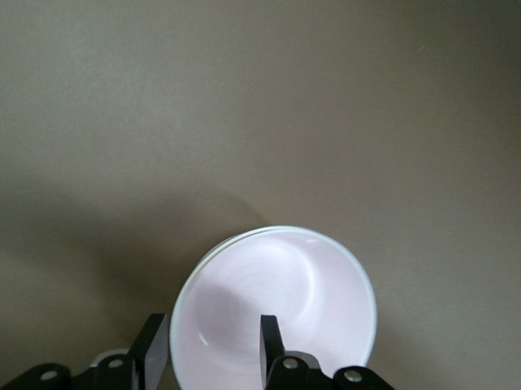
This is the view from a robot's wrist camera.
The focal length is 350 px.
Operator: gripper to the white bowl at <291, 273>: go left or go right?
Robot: right
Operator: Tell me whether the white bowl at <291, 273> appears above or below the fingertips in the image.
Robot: above
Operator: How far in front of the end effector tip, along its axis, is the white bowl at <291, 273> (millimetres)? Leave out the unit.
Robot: 73
